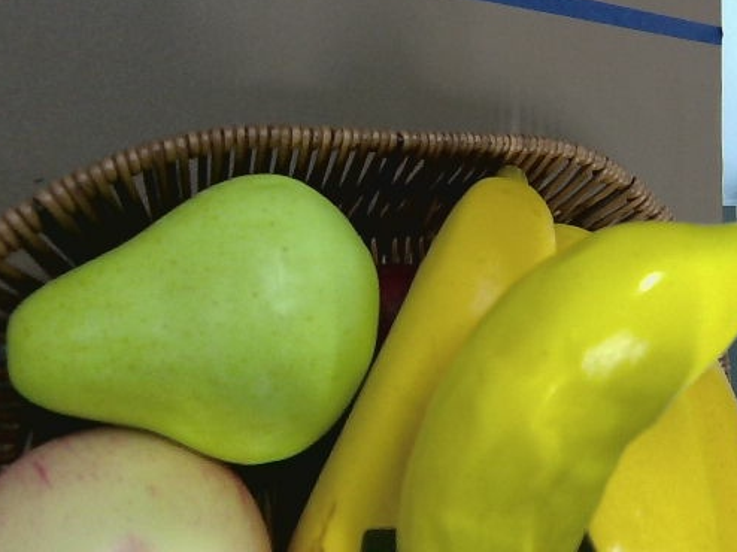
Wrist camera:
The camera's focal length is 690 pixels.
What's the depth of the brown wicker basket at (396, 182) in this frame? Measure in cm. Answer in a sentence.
The brown wicker basket at (396, 182) appears at a camera distance of 23.6 centimeters.
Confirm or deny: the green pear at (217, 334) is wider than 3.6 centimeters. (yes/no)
yes
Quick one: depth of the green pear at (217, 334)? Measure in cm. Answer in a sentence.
Relative to the camera, the green pear at (217, 334) sits at a depth of 17.4 centimeters.
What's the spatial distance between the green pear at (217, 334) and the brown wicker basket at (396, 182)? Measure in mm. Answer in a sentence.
As the crow flies, the green pear at (217, 334) to the brown wicker basket at (396, 182) is 86 millimeters.
